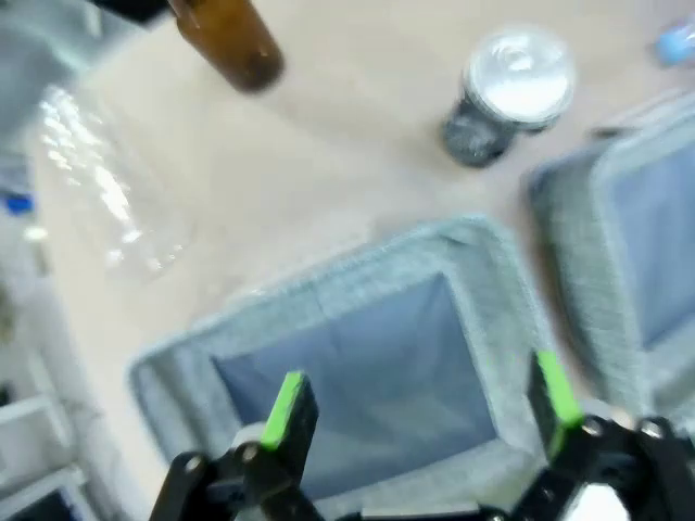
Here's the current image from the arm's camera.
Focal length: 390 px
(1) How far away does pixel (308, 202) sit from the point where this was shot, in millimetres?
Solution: 312 millimetres
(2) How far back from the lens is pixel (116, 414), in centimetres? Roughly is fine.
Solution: 34 centimetres
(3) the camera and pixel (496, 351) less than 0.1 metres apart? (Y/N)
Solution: N
